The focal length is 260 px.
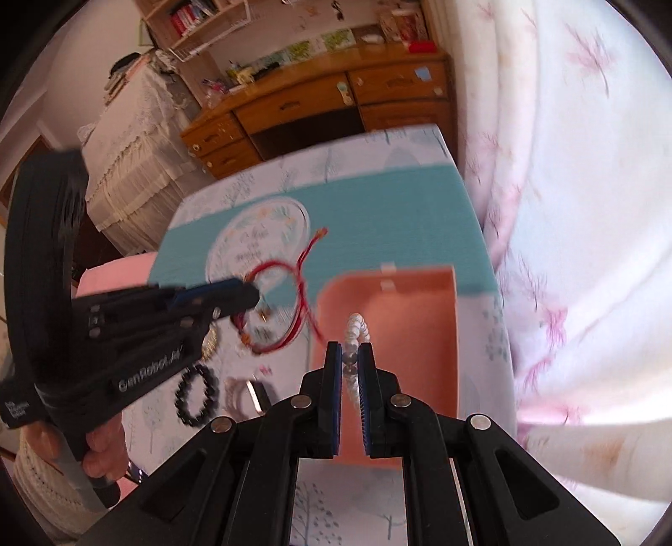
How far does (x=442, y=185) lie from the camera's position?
34.4 centimetres

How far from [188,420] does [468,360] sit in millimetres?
378

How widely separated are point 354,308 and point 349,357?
17.7cm

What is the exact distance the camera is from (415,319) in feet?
0.873

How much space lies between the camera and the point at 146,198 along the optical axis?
3.743ft

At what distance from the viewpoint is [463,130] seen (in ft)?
1.884

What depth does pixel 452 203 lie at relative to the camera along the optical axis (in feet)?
1.062

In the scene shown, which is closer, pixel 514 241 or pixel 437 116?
pixel 514 241

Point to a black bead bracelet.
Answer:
(197, 397)

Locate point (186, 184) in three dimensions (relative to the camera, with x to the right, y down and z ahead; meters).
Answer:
(-0.855, -0.558, 1.101)

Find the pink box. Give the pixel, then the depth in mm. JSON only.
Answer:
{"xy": [412, 318], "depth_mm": 267}

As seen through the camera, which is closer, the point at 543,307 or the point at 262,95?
the point at 543,307

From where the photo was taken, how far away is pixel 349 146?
1.502ft

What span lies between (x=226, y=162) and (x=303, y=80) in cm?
59.7

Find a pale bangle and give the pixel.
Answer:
[241,397]

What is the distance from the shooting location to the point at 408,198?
350mm

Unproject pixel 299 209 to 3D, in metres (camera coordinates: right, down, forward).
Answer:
(-0.078, -0.131, 0.406)

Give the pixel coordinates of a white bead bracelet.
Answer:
(357, 328)

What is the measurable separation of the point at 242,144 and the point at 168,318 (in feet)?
3.861

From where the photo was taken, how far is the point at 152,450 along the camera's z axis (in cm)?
27.8

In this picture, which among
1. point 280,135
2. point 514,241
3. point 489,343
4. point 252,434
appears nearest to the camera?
point 252,434
